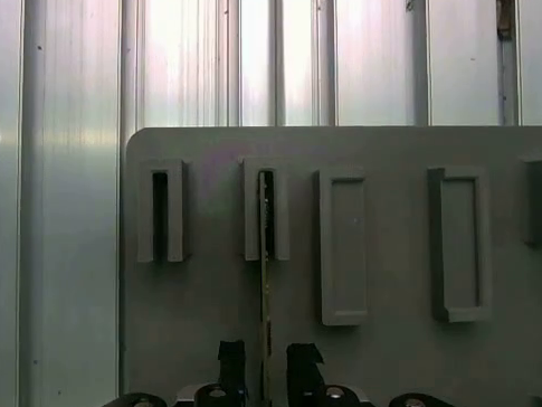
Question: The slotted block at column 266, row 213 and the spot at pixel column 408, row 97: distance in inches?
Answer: 3.3 inches

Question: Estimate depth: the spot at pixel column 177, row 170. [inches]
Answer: 5.9 inches

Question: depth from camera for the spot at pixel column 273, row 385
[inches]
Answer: 6.6 inches

